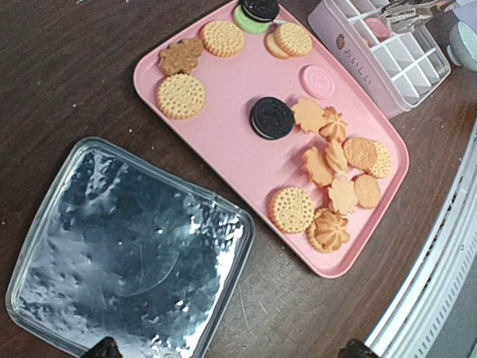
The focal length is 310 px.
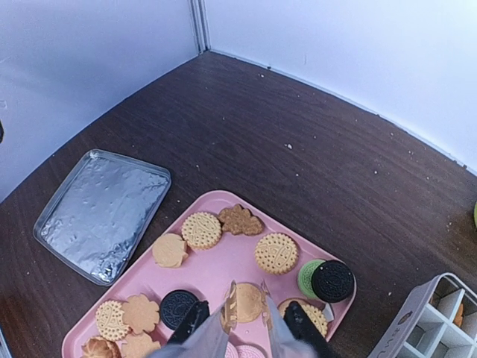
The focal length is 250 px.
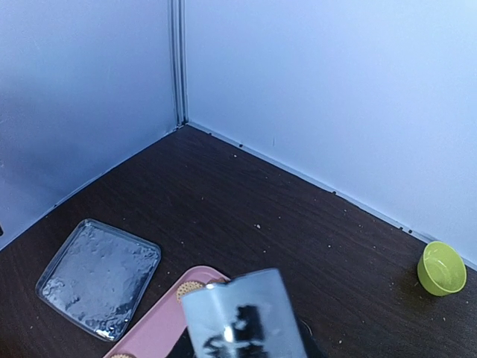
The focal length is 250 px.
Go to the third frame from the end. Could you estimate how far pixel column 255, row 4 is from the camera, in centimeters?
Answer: 32.6
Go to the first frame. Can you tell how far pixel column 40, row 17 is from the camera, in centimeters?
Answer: 26.4
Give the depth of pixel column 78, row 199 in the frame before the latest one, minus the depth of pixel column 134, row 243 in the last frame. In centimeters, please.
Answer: -7.3
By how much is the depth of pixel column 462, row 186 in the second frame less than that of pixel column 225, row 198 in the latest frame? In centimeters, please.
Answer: 19.9
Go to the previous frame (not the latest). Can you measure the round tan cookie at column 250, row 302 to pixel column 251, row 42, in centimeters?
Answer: 54.5
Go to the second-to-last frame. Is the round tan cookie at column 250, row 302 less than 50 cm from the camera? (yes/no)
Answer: Yes.
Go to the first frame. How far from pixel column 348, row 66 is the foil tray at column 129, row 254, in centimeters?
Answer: 34.2
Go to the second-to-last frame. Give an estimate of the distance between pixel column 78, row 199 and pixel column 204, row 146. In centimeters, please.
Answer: 22.1
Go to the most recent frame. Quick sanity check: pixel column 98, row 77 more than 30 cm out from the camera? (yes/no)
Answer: Yes.
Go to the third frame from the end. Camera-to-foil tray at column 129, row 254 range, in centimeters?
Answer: 25.1
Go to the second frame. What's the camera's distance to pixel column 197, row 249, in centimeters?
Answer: 28.5
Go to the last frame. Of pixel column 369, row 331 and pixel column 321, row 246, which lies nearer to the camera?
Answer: pixel column 369, row 331
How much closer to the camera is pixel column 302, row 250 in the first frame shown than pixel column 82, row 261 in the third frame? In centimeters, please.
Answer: 6.3
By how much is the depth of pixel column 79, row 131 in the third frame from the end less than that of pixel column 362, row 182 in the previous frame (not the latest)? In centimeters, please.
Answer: 7.4
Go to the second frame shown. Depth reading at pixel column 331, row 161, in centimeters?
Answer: 35.9
